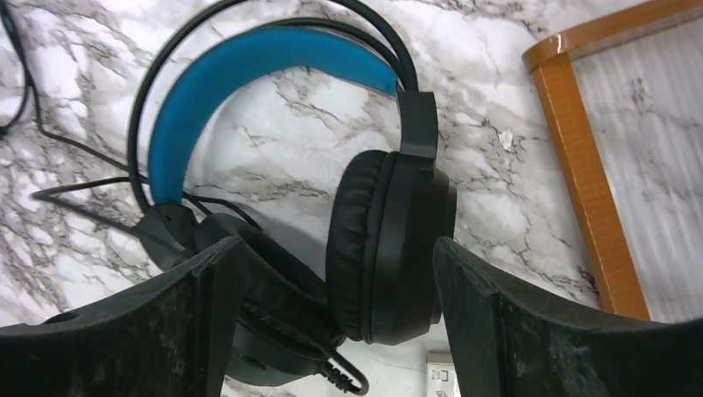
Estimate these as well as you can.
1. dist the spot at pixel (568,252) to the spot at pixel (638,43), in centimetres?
about 13.4 cm
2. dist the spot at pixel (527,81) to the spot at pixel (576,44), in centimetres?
about 4.1 cm
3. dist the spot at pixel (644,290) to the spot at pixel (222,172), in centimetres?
about 28.6 cm
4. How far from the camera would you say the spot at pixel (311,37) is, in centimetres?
about 21.4 cm
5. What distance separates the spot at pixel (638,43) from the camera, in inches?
about 8.9 in
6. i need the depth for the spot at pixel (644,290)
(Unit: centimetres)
about 23.0 cm
